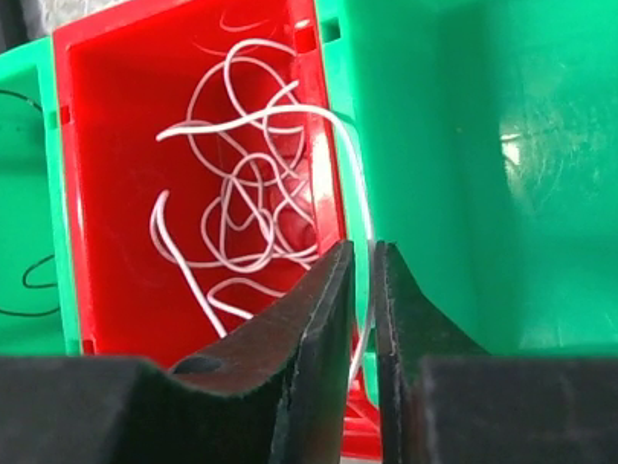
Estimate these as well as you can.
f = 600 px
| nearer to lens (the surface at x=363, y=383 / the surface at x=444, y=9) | surface at x=363, y=383 |
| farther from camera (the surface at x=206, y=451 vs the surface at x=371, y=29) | surface at x=371, y=29 |
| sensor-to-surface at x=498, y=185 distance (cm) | 22.1 |
